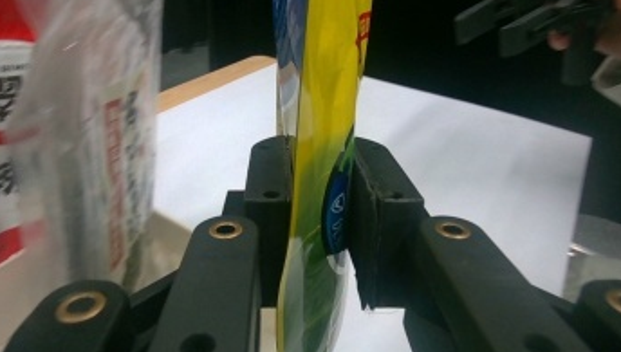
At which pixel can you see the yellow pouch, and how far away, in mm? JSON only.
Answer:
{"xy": [318, 197], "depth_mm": 85}

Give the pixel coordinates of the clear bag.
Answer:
[87,123]

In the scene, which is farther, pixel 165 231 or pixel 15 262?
pixel 165 231

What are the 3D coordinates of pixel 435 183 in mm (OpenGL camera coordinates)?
(139, -8, -444)

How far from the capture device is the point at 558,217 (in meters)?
0.41

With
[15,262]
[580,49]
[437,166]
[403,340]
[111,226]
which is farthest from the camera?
[437,166]

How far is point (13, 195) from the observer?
247 mm

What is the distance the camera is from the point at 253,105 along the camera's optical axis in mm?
582

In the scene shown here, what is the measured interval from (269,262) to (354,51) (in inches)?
1.82

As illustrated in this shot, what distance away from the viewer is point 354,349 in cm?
26.9

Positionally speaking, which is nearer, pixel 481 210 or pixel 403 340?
pixel 403 340

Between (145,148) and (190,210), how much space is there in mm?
191

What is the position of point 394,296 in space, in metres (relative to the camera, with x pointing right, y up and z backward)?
(0.018, -0.026, -0.084)

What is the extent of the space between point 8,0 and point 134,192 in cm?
14.4

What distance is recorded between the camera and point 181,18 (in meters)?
2.57

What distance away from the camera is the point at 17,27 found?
0.735ft

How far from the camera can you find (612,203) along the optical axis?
4.280 feet

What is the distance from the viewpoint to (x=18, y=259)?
237mm

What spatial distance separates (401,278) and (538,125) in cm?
59.5
